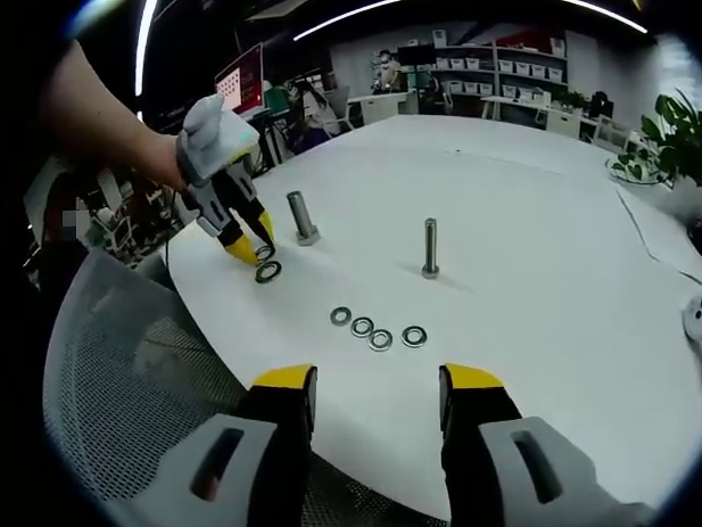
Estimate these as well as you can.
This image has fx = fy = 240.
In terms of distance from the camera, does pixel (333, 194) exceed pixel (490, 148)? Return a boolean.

false

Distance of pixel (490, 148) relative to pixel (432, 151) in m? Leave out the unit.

0.163

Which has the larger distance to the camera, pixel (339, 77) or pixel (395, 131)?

pixel (339, 77)

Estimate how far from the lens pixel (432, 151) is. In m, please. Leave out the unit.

0.502

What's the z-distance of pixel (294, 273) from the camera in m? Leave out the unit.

0.273

